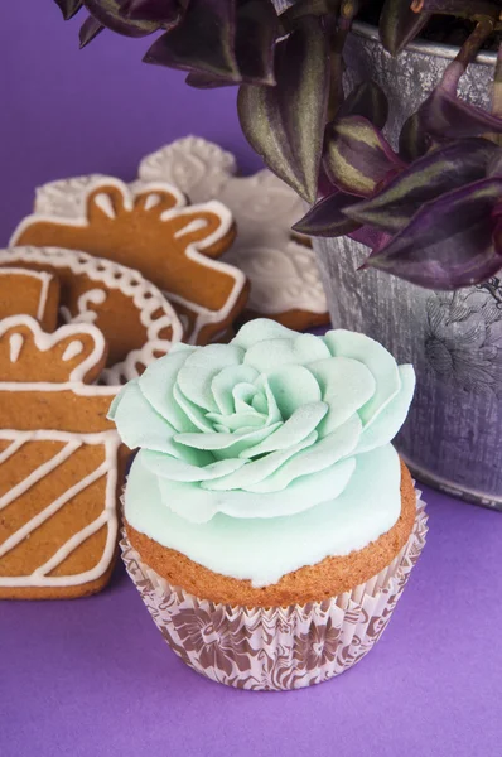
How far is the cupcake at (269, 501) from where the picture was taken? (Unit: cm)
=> 35.9 centimeters
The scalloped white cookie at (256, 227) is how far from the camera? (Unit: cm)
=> 52.2 centimeters
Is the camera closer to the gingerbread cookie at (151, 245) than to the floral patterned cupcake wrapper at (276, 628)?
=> no
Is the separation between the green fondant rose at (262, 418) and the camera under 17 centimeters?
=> no
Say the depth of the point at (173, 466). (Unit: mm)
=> 363 millimeters
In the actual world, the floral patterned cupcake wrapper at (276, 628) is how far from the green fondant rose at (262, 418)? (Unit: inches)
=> 1.9 inches
